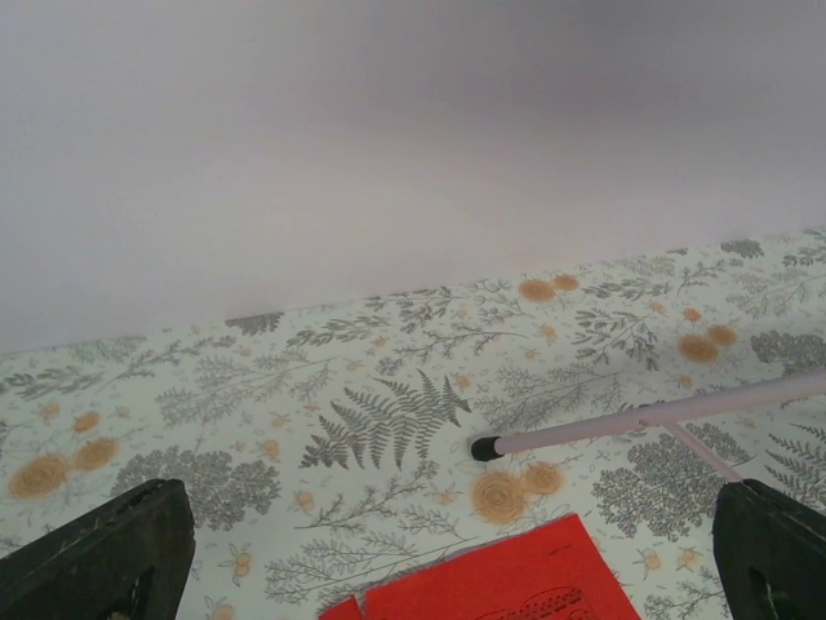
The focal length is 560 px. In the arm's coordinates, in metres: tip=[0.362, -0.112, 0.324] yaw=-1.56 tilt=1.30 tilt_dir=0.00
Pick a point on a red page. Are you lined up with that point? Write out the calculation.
Red page: at (538, 578)
Going straight down, the gripper lands: below the image
Error right in the image ≈ 0.076 m
Error up in the image ≈ 0.128 m
Image right, in the arm's axes = (cos(yaw), sin(yaw)) = (cos(-1.56), sin(-1.56)) = (0.011, -1.000)
Image up, in the arm's axes = (-sin(yaw), cos(yaw)) = (1.000, 0.011)
Move = error right × image right + error up × image up = 0.076 × (0.011, -1.000) + 0.128 × (1.000, 0.011) = (0.129, -0.075) m
Target = tip + move = (0.362, -0.112) + (0.129, -0.075) = (0.491, -0.187) m
Length of the move = √(0.129² + (-0.075)²) = 0.149 m
Lined up (within 0.02 m)? 0.149 ≥ 0.02, so no
